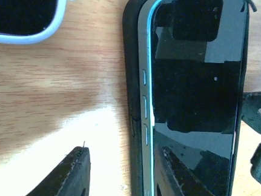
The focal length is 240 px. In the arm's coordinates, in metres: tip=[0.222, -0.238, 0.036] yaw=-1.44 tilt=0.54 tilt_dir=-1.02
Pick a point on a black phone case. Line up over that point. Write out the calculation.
Black phone case: at (133, 83)
Going straight down, the gripper lands at: (95, 130)
Gap right in the picture ≈ 0.015 m
Gap up in the picture ≈ 0.025 m
Picture right, in the arm's axes = (cos(yaw), sin(yaw)) = (cos(-1.44), sin(-1.44)) = (0.130, -0.991)
Picture up, in the arm's axes = (-sin(yaw), cos(yaw)) = (0.991, 0.130)
Move = gap right × picture right + gap up × picture up = 0.015 × (0.130, -0.991) + 0.025 × (0.991, 0.130) = (0.027, -0.012) m
Goal = tip + move = (0.222, -0.238) + (0.027, -0.012) = (0.249, -0.250) m
Length of the move = √(0.027² + (-0.012)²) = 0.030 m
Lined up before the move (within 0.02 m)? 0.030 ≥ 0.02, so no
